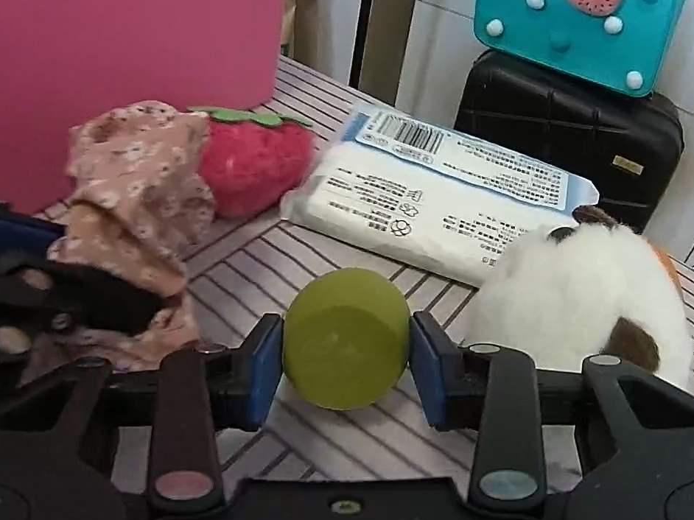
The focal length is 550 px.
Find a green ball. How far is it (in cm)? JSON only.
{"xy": [345, 336], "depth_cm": 14.7}
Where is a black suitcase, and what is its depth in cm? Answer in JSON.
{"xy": [615, 140], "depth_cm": 69.1}
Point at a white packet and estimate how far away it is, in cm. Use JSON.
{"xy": [435, 199], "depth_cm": 23.4}
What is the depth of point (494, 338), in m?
0.138
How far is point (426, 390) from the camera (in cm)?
12.1
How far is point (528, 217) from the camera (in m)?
0.232
